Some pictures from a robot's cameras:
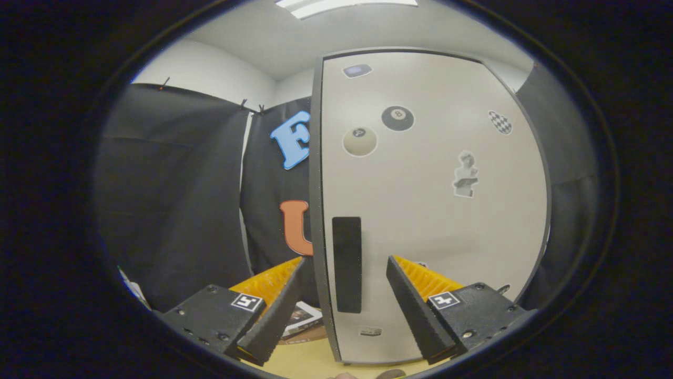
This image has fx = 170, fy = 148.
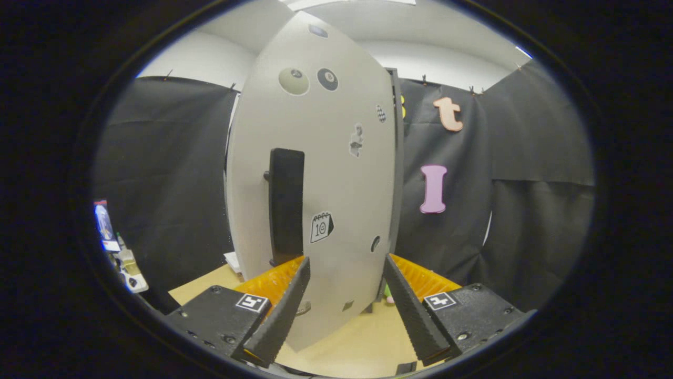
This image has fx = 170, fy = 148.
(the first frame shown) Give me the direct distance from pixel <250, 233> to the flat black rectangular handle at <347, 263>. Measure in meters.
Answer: Approx. 1.061 meters
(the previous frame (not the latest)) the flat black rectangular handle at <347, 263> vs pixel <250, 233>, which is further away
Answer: Pixel <250, 233>
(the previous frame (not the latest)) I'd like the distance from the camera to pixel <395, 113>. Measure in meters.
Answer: Approx. 0.197 meters
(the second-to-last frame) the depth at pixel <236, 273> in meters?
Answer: Approx. 0.839 meters
